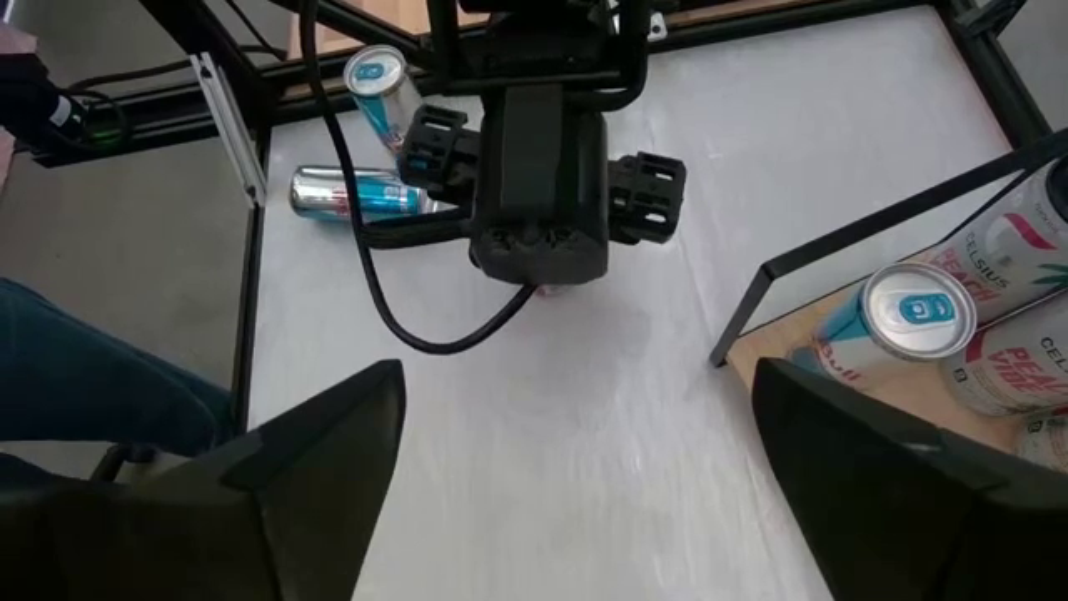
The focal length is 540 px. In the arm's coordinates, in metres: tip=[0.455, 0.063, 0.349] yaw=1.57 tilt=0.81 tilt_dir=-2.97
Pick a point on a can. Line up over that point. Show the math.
Can: pixel (379, 84)
Going straight down, the gripper lands at: (620, 508)
Offset right in the picture ≈ -0.167 m
Offset up in the picture ≈ 0.306 m
Picture right, in the arm's axes = (cos(yaw), sin(yaw)) = (cos(1.57), sin(1.57)) = (0.001, 1.000)
Picture up, in the arm's axes = (-sin(yaw), cos(yaw)) = (-1.000, 0.001)
Move = offset right × picture right + offset up × picture up = -0.167 × (0.001, 1.000) + 0.306 × (-1.000, 0.001) = (-0.306, -0.167) m
Goal = tip + move = (0.455, 0.063) + (-0.306, -0.167) = (0.149, -0.104) m
Length of the move = √((-0.306)² + (-0.167)²) = 0.349 m
Lined up before moving (within 0.02 m)? 0.349 ≥ 0.02, so no
